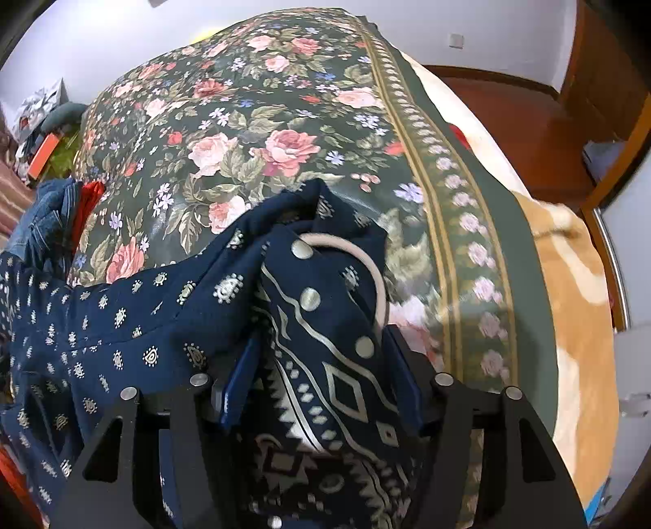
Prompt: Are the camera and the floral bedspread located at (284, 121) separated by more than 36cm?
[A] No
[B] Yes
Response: [A] No

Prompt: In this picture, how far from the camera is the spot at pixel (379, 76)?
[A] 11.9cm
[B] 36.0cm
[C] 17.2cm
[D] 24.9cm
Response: [D] 24.9cm

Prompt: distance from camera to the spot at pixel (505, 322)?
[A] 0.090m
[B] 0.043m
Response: [A] 0.090m

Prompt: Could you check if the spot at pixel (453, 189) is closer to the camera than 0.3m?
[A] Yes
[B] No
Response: [A] Yes

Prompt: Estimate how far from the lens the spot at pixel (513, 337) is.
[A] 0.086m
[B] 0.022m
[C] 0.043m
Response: [A] 0.086m

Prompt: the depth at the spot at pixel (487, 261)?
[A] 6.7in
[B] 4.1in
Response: [B] 4.1in

